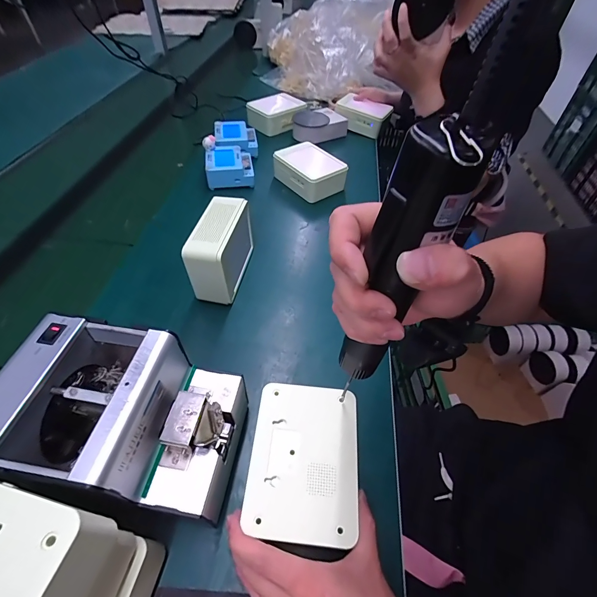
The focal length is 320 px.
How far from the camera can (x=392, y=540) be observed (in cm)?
31.3

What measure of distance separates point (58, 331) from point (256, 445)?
0.684 feet

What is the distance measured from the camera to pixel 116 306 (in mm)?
495

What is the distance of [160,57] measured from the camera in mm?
1348

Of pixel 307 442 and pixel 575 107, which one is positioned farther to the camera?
pixel 575 107

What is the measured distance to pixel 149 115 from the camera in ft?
3.10

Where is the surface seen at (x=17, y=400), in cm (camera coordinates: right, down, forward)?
(-21.6, 7.8, 24.7)

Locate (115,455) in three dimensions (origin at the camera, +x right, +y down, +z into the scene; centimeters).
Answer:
(-13.0, 11.2, 22.9)

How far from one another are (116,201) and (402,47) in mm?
592

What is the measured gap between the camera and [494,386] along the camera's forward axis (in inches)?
39.87

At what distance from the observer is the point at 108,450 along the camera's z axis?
0.738 feet

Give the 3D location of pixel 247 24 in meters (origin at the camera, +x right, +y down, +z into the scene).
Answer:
(-0.217, -1.162, 1.361)

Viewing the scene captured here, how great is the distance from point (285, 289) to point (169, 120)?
749 millimetres

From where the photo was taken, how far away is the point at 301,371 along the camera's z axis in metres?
0.43

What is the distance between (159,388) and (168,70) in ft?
5.29

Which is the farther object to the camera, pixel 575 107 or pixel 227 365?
pixel 575 107

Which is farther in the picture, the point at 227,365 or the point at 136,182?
the point at 136,182

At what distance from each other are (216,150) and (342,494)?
689 mm

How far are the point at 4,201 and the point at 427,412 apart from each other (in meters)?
0.95

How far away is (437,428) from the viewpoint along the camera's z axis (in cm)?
51.1

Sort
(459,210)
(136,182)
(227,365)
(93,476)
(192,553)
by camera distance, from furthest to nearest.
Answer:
(136,182) → (227,365) → (192,553) → (93,476) → (459,210)

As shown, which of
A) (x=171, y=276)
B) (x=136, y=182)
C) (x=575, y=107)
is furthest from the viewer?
(x=575, y=107)

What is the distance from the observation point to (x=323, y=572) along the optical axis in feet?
0.82
